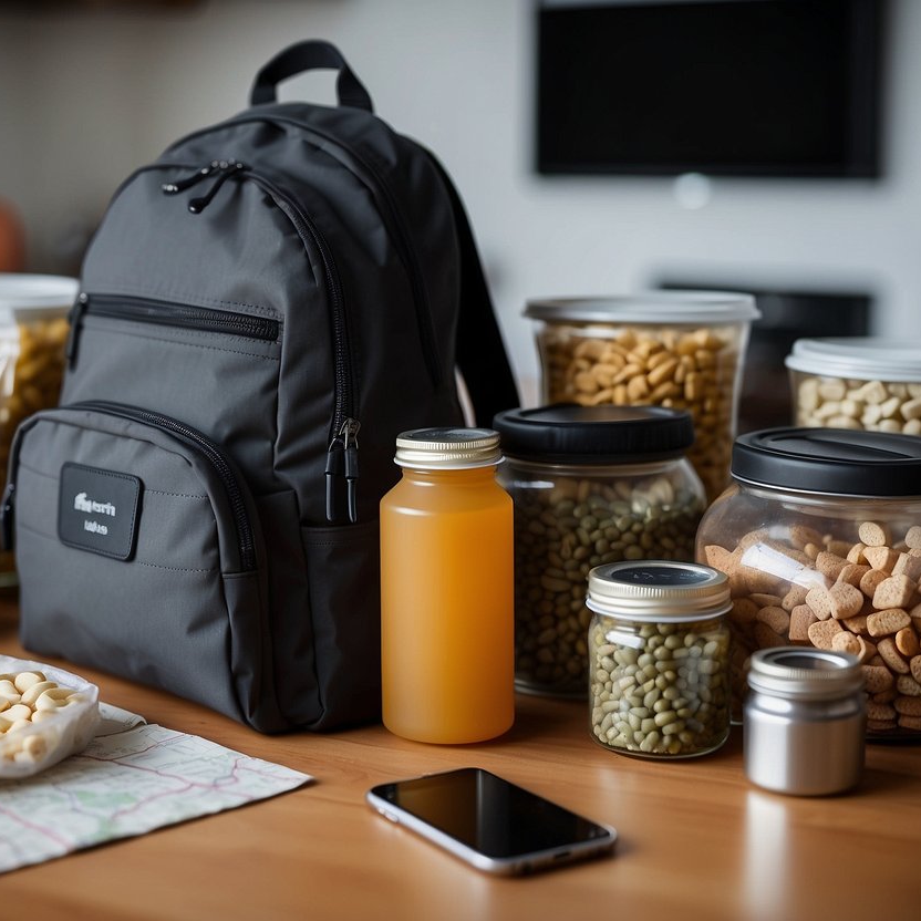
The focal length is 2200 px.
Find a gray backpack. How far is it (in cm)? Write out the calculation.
Location: (252, 407)
Opposite edges: (161, 686), (349, 69)
Apparent size = sqrt((349 - 161)^2 + (686 - 69)^2) = 645 px
Real size: about 36.6 cm
Depth = focal length * real size / apparent size = 2200 * 36.6 / 645 = 124.8 cm
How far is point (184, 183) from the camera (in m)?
1.300
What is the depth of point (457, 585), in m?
1.174
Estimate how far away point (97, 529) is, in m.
1.282
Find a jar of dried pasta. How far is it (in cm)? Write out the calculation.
Location: (31, 364)
Opposite edges: (1, 272), (14, 581)
Apparent size = sqrt((14 - 1)^2 + (581 - 272)^2) = 309 px
Real size: about 21.0 cm
Depth = focal length * real size / apparent size = 2200 * 21.0 / 309 = 149.5 cm
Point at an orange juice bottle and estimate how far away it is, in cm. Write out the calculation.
Location: (445, 590)
Opposite edges: (445, 428), (445, 740)
Apparent size = 740 - 428 = 312 px
Real size: about 16.7 cm
Depth = focal length * real size / apparent size = 2200 * 16.7 / 312 = 117.8 cm
